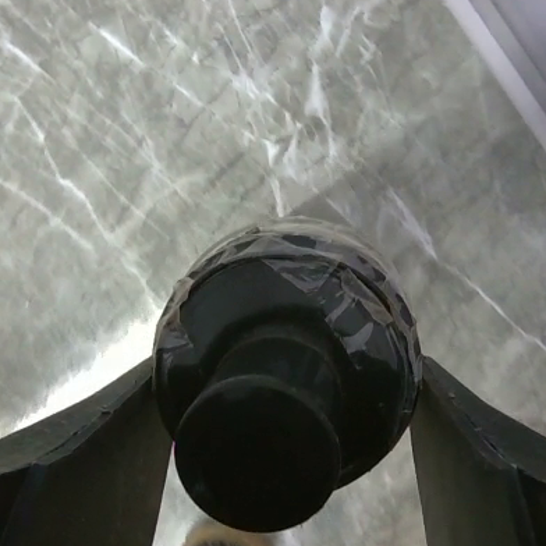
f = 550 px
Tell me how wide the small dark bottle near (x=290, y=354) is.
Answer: 5.8 cm
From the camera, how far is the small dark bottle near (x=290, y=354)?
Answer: 9.7 cm
